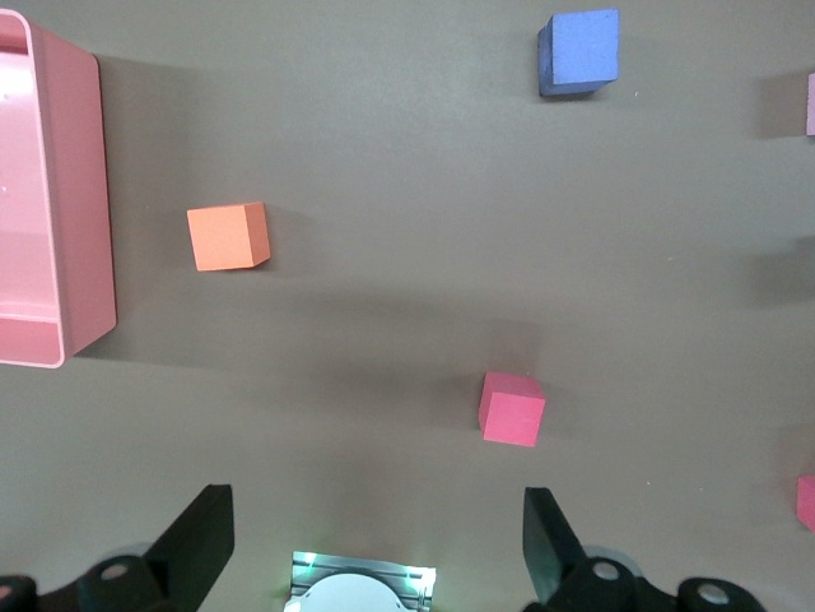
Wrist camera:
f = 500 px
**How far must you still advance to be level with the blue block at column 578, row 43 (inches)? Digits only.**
11.8

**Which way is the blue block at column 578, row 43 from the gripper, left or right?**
right

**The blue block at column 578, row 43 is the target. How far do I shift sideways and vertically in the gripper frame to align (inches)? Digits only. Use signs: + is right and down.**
(6.3, -10.9)

